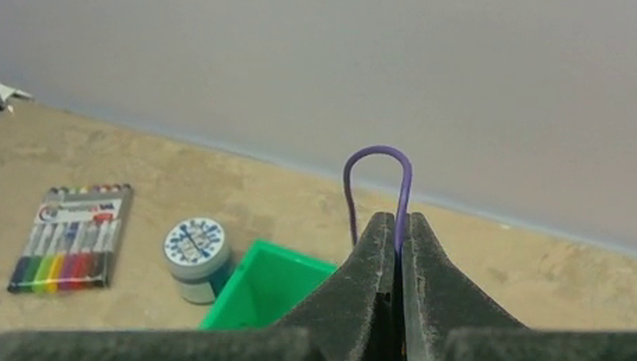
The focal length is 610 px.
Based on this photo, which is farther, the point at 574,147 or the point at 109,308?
the point at 109,308

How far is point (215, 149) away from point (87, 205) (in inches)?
6.44

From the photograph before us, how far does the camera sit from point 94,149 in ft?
2.707

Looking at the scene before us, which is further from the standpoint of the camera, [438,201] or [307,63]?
[438,201]

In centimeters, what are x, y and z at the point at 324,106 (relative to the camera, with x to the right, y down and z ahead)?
(0.8, -8.3, 68.3)

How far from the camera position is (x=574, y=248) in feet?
2.153

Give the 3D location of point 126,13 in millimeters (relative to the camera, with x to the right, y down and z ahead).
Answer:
(-212, -187, 705)

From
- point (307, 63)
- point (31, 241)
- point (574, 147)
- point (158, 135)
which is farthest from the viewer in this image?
point (158, 135)

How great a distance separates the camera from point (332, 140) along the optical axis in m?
0.722

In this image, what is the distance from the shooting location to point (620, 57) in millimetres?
490

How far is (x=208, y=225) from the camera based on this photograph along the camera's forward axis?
0.636 m

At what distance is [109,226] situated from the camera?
72.2cm

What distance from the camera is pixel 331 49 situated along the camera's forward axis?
61.9 centimetres

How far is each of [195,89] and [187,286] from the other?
0.809ft

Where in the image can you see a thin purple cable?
[407, 177]

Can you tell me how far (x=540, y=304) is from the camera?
0.617 m

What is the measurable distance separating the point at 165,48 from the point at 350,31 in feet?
0.795

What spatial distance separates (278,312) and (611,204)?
0.370 m
